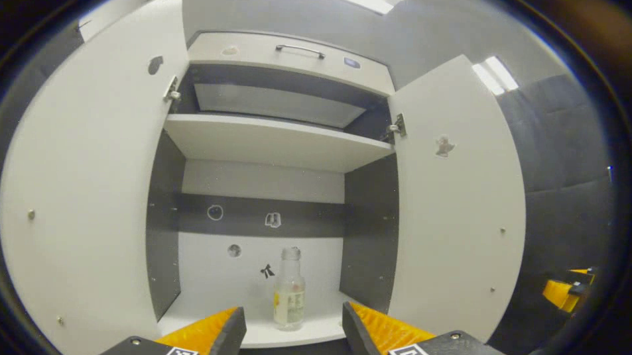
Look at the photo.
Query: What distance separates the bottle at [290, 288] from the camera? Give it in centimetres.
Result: 35.6
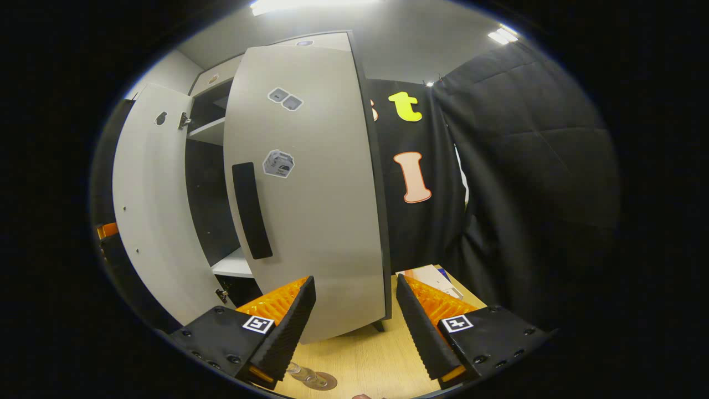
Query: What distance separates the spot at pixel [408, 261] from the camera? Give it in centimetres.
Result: 90.7
